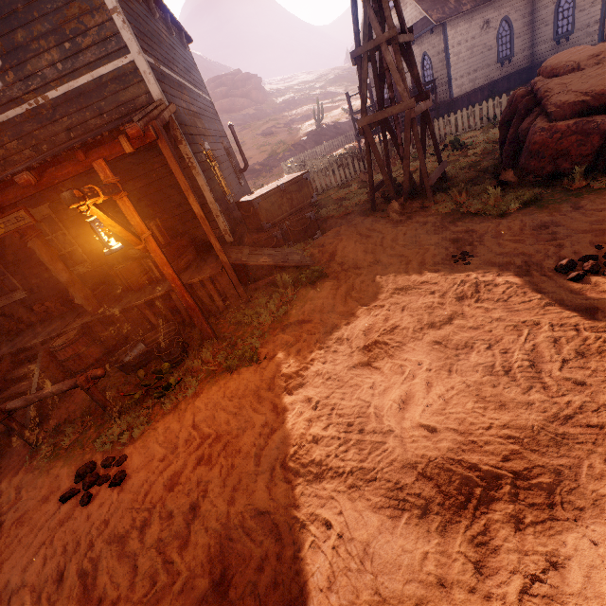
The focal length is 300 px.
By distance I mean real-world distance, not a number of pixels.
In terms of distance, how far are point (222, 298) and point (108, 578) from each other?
4.66 m

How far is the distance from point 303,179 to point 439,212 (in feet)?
12.3

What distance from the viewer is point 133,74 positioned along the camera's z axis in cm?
609

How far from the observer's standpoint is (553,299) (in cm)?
372

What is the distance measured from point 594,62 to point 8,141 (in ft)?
40.8

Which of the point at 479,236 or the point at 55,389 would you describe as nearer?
the point at 55,389

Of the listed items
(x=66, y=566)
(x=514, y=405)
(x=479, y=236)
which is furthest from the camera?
(x=479, y=236)

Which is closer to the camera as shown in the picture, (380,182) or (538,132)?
(538,132)

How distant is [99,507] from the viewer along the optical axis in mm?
3521

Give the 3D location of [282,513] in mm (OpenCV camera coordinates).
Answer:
(-184, 1903, 2736)

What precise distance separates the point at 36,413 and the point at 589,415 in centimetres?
794

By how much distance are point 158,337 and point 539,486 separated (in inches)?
252

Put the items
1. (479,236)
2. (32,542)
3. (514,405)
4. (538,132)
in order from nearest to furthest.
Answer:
1. (514,405)
2. (32,542)
3. (479,236)
4. (538,132)

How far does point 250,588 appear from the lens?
2.36 metres

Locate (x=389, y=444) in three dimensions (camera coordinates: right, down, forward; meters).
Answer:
(0.84, 1.37, 2.93)

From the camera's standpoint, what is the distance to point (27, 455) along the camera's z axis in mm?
4895

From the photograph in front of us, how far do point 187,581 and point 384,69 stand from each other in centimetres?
981

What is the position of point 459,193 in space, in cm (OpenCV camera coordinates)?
(384, -268, 742)

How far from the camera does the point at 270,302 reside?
6.14 metres

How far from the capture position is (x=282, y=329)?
5332 millimetres

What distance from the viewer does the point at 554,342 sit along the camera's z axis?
322 centimetres

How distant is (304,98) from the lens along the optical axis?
161 feet
